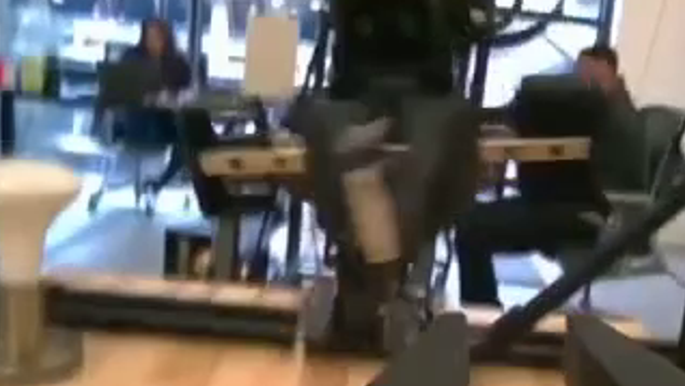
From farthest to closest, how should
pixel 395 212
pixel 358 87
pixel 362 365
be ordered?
pixel 362 365
pixel 358 87
pixel 395 212

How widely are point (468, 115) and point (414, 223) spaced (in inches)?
2.07

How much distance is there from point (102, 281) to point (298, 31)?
1.455 metres

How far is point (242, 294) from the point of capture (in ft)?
2.786

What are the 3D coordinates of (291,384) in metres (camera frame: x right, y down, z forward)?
(-0.044, 0.174, 0.640)

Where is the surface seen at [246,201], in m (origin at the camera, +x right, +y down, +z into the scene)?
(-0.042, 0.004, 0.331)

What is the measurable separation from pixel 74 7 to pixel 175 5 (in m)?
0.593

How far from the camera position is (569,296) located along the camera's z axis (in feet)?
2.256

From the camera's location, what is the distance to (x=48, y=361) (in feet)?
2.073

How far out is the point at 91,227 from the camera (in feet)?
13.562

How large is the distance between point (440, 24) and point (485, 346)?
466 millimetres

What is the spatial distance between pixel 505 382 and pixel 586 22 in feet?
13.133

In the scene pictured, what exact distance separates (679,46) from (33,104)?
376.7 centimetres

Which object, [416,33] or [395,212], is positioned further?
[416,33]

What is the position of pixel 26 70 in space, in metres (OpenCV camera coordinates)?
(-1.762, -0.690, 4.335)

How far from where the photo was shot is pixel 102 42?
4.440 meters

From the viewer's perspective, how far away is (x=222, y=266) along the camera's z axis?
2.156 meters

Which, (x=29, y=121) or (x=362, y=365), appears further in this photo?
(x=29, y=121)

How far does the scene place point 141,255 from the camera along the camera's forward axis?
366.8 centimetres

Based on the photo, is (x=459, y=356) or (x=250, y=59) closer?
(x=459, y=356)

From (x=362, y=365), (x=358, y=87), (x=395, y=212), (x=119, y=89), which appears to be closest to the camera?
(x=395, y=212)

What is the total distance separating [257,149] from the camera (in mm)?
317

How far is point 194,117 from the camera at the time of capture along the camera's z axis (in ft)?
1.121
